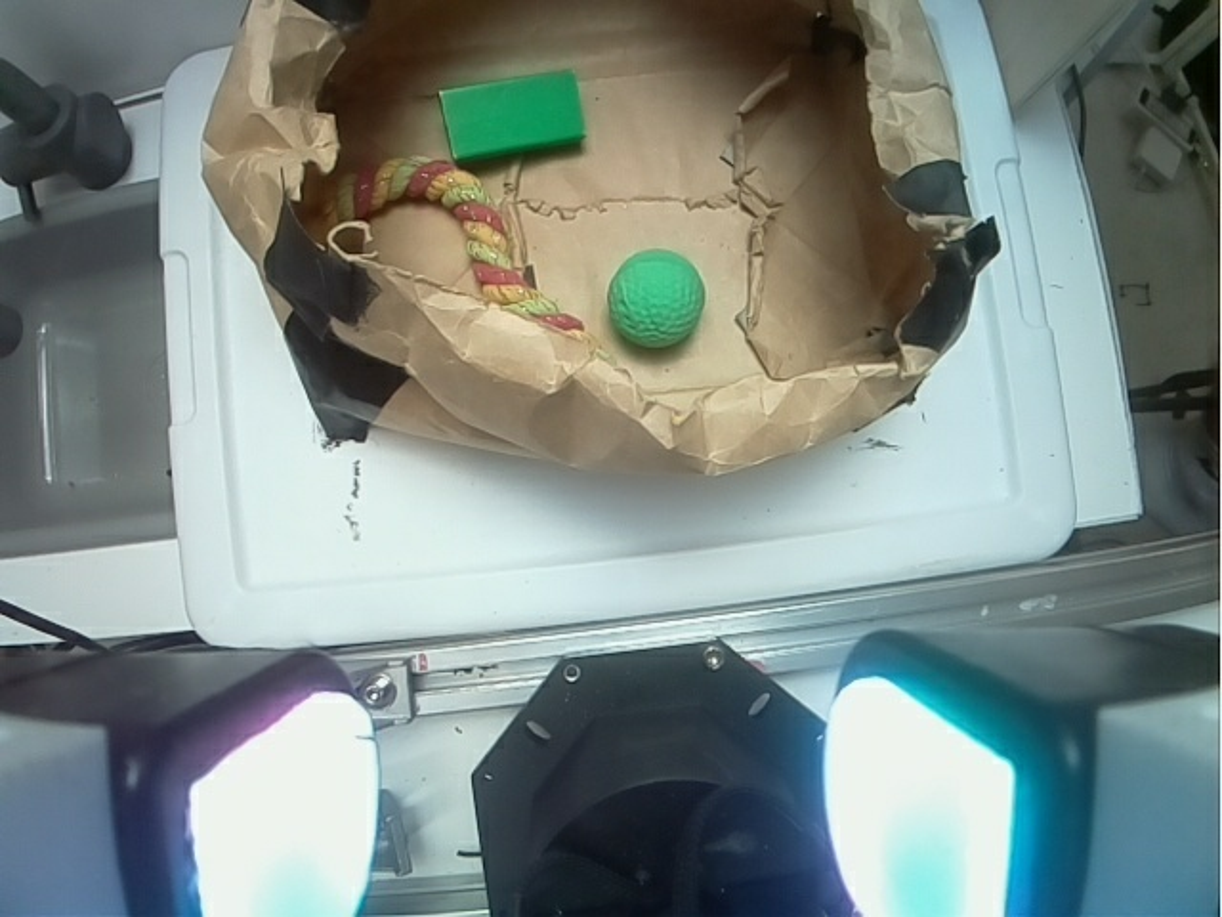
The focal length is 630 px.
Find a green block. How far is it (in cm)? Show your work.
Pixel: (510, 115)
Opposite edges: (445, 127), (581, 107)
Span in pixels = √((581 − 445)² + (127 − 107)²) = 137 px
Physical span ≈ 6.2 cm
Depth = focal length × physical span / span in pixels = 630 × 6.2 / 137 = 28.5 cm
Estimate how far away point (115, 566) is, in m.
0.29
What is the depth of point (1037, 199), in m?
0.29
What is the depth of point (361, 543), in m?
0.29
